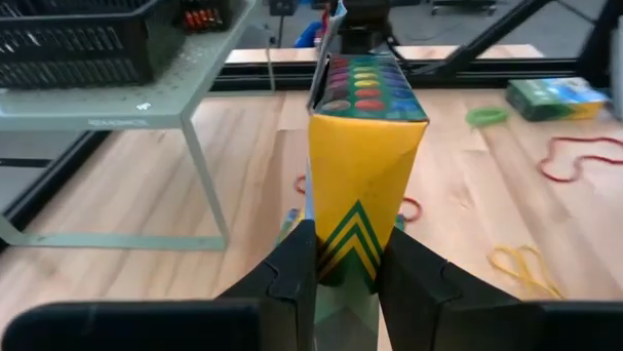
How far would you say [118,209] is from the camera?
0.372 metres

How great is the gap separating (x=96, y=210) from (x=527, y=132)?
21.37 inches

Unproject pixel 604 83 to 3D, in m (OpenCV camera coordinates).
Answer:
(0.448, -0.140, 0.500)

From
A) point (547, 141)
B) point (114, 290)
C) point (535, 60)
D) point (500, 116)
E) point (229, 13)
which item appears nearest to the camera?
point (114, 290)

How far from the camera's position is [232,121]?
1.633ft

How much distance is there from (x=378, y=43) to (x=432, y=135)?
18.0 centimetres

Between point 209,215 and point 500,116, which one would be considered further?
point 500,116

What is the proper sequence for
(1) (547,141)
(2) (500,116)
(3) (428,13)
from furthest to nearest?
(3) (428,13) → (2) (500,116) → (1) (547,141)

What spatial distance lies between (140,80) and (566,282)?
0.381 meters

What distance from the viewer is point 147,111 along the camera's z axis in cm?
22.7

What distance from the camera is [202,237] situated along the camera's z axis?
1.092 ft

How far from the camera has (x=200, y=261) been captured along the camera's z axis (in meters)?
0.314

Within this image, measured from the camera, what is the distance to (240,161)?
1.392ft

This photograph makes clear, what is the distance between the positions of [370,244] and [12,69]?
0.290 meters

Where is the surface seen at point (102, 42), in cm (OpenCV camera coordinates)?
(-14.0, -8.9, 22.4)

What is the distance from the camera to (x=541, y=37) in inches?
93.88

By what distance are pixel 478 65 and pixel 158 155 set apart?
20.44 inches

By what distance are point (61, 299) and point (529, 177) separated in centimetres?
49.1

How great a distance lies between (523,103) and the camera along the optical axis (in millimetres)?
466

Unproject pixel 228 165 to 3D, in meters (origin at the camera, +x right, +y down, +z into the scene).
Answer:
(-0.104, -0.012, 0.420)

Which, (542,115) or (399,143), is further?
(542,115)

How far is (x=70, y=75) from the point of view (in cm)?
24.3

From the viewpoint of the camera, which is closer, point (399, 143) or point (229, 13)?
point (399, 143)
